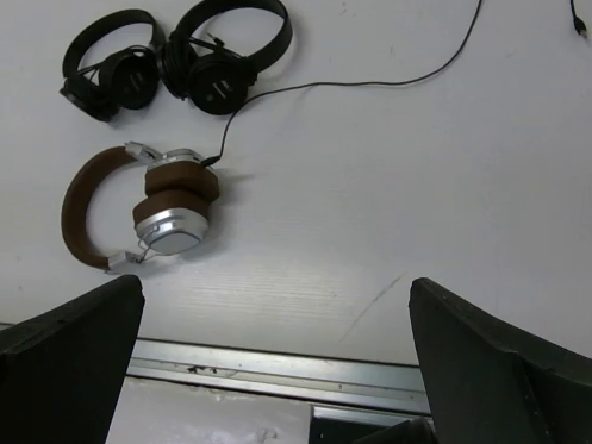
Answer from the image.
Input: Rotating the picture 90 degrees counterclockwise, which would sit farther left, the black headset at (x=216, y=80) or the headphones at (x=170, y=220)?
Output: the black headset
Input: If y coordinates were measured upward from the bottom edge of the photo, which of the headphones or the black headset would have the smaller y?
Output: the headphones
